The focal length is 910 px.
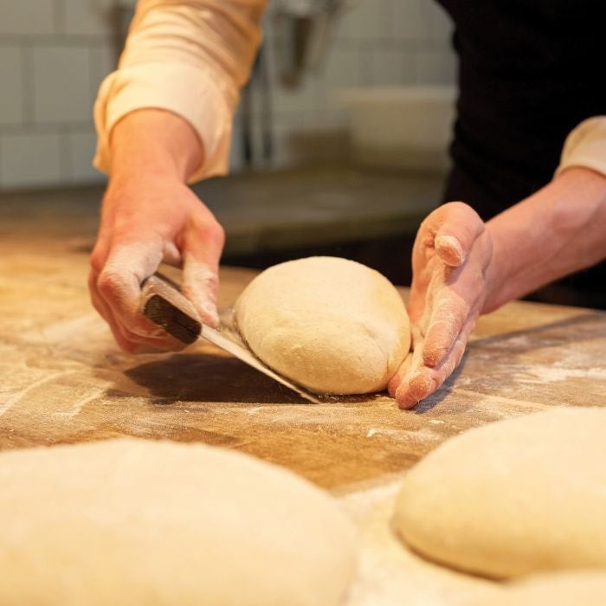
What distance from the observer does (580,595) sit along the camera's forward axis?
48 centimetres

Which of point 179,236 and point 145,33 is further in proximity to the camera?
point 145,33

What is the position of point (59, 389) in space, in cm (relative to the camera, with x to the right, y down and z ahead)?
(-26, 9, 97)

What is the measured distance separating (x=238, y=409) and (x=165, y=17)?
759mm

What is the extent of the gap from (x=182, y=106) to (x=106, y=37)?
139cm

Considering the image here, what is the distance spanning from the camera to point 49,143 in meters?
2.55

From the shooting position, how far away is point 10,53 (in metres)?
2.41

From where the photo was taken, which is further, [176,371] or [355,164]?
[355,164]

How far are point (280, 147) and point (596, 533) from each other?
2571 millimetres

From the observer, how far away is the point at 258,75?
287 centimetres

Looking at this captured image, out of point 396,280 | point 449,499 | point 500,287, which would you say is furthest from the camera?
point 396,280

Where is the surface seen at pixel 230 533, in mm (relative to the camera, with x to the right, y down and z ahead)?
(-42, 135, 534)

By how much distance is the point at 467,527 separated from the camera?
23.5 inches

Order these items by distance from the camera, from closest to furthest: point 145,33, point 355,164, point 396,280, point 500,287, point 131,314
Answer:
point 131,314 → point 500,287 → point 145,33 → point 396,280 → point 355,164

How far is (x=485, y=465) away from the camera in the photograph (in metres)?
0.63

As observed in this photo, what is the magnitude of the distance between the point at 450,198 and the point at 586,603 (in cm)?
128

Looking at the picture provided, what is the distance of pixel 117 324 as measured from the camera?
1023mm

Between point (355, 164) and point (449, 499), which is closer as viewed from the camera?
point (449, 499)

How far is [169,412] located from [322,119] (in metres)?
2.40

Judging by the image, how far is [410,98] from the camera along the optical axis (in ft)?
8.55

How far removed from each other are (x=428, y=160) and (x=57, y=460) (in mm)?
2237

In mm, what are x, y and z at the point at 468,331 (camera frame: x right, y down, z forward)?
(182, 31, 999)

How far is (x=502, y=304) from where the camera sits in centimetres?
117
